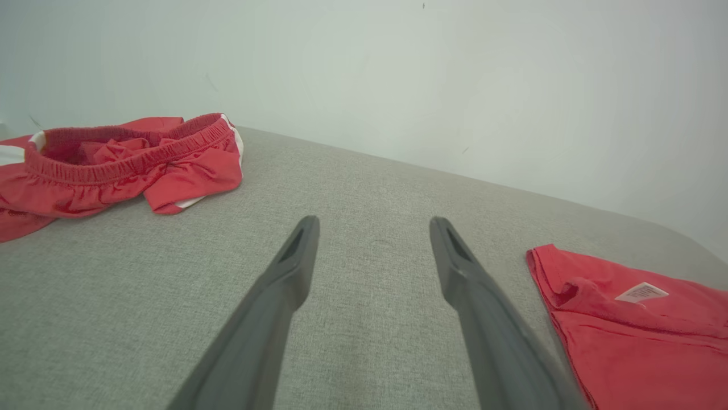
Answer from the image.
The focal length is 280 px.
The camera sees the surface at x=232, y=381 at a depth of 0.05 metres.
From the lens, the surface at x=126, y=130 is about 0.26 metres away.
The depth of the surface at x=662, y=46 is 0.51 metres.
The depth of the surface at x=125, y=139 is 0.27 metres.
The surface at x=88, y=238 is at a depth of 0.21 metres.
Along the camera's viewing axis, the surface at x=649, y=170 is 0.65 metres out.
The estimated depth of the surface at x=499, y=58 from the camera is 0.54 metres.
